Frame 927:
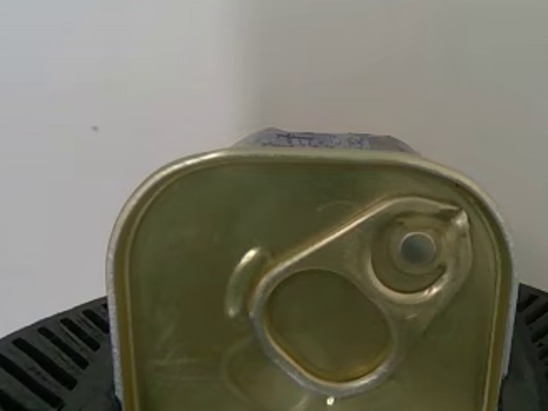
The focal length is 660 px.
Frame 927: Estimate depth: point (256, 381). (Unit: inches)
about 3.5 in
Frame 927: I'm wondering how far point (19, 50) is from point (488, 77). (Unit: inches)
about 4.6 in
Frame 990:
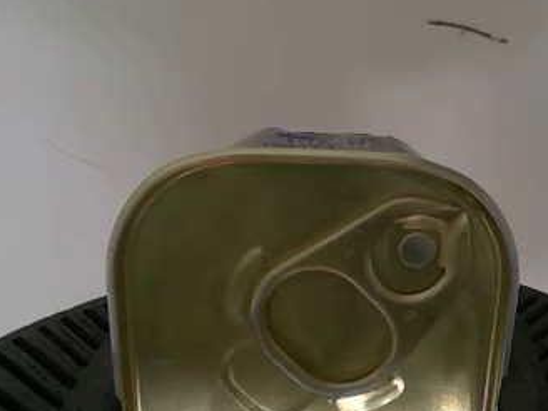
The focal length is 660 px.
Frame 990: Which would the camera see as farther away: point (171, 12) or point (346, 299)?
point (171, 12)
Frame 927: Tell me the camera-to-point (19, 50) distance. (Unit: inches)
about 6.7 in
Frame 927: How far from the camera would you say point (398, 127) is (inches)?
about 6.7 in
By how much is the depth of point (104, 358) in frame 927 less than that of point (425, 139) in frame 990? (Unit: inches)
3.8 in
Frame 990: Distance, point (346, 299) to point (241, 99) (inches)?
about 5.1 in
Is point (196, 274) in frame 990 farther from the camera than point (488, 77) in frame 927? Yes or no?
no
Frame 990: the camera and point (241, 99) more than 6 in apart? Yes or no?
yes
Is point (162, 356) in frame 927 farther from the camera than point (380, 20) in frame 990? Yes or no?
no
